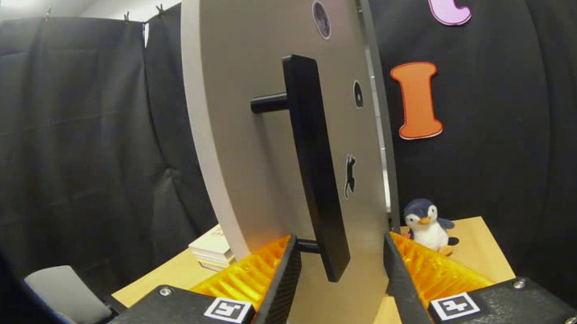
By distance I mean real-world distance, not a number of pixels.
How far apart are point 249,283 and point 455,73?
99.2 centimetres

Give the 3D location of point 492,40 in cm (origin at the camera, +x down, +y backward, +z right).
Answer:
(-50.4, -66.0, 74.3)

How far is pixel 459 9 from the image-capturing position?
66.8 cm

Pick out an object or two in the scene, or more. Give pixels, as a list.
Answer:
- cabinet door (250, 94)

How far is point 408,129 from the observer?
34.77 inches

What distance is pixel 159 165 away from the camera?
1372 mm

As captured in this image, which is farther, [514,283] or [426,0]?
[426,0]

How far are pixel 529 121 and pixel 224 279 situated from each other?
3.690 feet

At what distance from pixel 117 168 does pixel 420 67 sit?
1.510 meters

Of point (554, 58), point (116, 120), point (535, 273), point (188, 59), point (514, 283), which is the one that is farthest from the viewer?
point (116, 120)

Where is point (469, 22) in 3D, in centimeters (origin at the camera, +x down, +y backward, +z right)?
(-58.8, -67.2, 65.6)

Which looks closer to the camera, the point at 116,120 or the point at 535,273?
the point at 535,273

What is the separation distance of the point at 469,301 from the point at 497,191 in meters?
1.079

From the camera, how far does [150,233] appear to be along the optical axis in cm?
130.2

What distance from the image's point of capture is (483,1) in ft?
2.016

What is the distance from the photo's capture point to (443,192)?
2.967 ft

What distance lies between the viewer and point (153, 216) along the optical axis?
1.327m

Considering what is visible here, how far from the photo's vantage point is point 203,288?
98 mm
